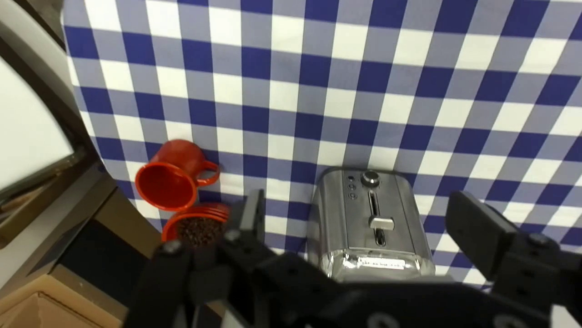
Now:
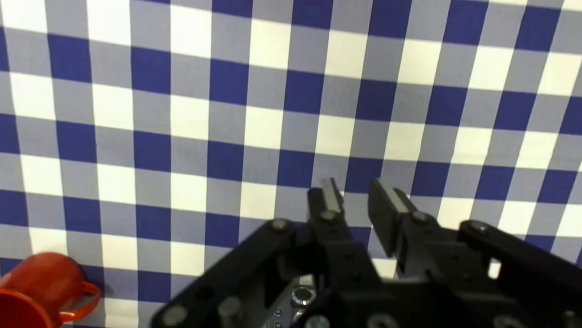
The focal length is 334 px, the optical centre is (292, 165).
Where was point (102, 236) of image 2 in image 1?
[217, 128]
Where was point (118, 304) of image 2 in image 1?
[229, 177]
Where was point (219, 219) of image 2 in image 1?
[307, 117]
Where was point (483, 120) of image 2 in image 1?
[559, 31]
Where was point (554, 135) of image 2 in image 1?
out of view
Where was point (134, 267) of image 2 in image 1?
[240, 151]
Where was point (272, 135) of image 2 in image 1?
[356, 48]
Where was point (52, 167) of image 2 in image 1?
[180, 75]
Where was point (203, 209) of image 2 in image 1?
[295, 109]
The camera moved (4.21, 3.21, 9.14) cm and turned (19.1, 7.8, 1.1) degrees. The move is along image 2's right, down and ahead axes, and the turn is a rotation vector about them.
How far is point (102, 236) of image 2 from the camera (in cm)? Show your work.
Match in image 1: (217, 128)
Lens distortion: small
Corrected for the turn = (217, 128) rotated by (-19.1, -7.8, -1.1) degrees = (165, 244)
Parallax in x = 165 − 102 = 63 px
Pixels from centre = 165 − 292 = -127 px
Depth = (focal length × move right − pixels from centre × move ahead) ÷ parallax = (334 × 4.21 − (-127) × 9.14) ÷ 63 = (1406.14 − (-1160.78)) ÷ 63 = 2566.92 ÷ 63 = 40.7 cm
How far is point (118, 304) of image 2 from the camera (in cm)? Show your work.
Match in image 1: (229, 177)
Lens distortion: small
Corrected for the turn = (229, 177) rotated by (-19.1, -7.8, -1.1) degrees = (175, 299)
Parallax in x = 175 − 118 = 57 px
Pixels from centre = 175 − 292 = -117 px
Depth = (focal length × move right − pixels from centre × move ahead) ÷ parallax = (334 × 4.21 − (-117) × 9.14) ÷ 57 = (1406.14 − (-1069.38)) ÷ 57 = 2475.52 ÷ 57 = 43.4 cm
